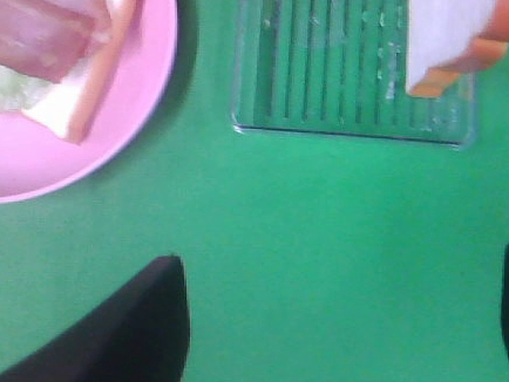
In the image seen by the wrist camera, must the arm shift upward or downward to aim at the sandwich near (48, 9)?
up
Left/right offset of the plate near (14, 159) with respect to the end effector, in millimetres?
182 mm left
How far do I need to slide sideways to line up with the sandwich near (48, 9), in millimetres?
156 mm left
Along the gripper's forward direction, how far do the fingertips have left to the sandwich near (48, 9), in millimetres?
approx. 235 mm
